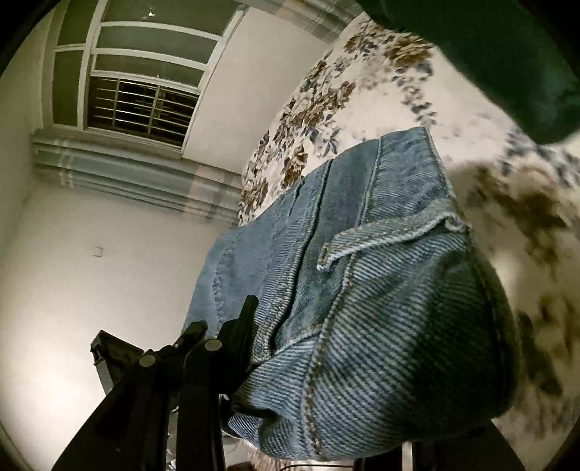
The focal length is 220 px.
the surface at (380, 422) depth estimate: 1.7in
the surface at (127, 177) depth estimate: 55.8in
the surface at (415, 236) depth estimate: 2.9in
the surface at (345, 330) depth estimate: 2.6in
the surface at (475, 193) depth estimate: 7.7in
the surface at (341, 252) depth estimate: 3.5in
